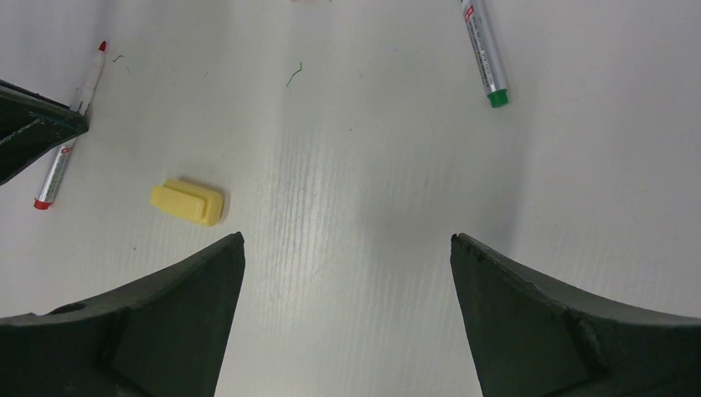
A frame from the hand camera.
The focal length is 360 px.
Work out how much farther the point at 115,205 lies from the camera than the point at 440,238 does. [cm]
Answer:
approx. 5.2 cm
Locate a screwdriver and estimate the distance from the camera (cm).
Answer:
no screwdriver in view
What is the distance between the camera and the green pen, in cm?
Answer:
approx. 19.4 cm
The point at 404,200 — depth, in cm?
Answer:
approx. 21.5 cm
